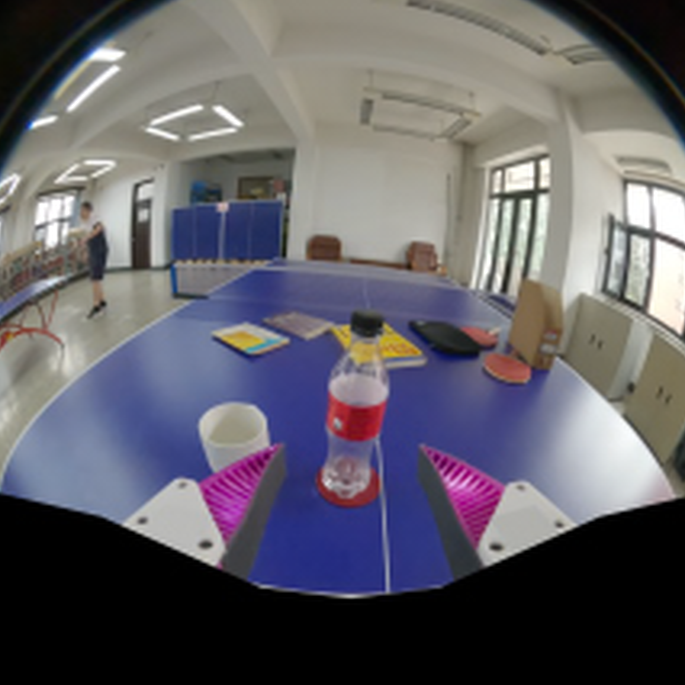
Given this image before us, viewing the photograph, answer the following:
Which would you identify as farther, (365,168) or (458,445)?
(365,168)

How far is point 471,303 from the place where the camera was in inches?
56.81

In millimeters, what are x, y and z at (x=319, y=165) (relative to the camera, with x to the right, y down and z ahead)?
(-529, -3935, 5359)

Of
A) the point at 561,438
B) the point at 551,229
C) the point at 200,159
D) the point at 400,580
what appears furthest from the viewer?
the point at 200,159

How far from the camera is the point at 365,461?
306 mm

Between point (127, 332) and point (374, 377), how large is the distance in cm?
371.2

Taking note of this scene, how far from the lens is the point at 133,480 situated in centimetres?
27.9

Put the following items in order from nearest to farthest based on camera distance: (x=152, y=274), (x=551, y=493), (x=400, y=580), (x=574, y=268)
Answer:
(x=400, y=580)
(x=551, y=493)
(x=574, y=268)
(x=152, y=274)

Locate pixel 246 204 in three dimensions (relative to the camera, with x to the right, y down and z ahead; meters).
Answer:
(-2.168, -3.074, 5.468)

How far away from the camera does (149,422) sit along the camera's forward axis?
0.404 meters

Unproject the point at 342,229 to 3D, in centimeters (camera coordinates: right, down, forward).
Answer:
(-1.2, -250.8, 593.3)

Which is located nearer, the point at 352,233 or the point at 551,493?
the point at 551,493

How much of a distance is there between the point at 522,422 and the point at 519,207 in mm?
5070

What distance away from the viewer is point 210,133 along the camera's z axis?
417.8 cm

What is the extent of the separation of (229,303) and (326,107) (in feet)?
17.051

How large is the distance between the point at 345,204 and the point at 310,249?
132.9cm

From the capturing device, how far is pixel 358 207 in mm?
5718

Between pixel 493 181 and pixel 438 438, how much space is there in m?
6.319

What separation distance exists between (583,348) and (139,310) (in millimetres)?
6044

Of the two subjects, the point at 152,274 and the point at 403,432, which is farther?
the point at 152,274

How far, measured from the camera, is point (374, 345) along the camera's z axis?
0.263m

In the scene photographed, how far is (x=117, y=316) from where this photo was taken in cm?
319.2

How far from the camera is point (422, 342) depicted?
87.0 cm
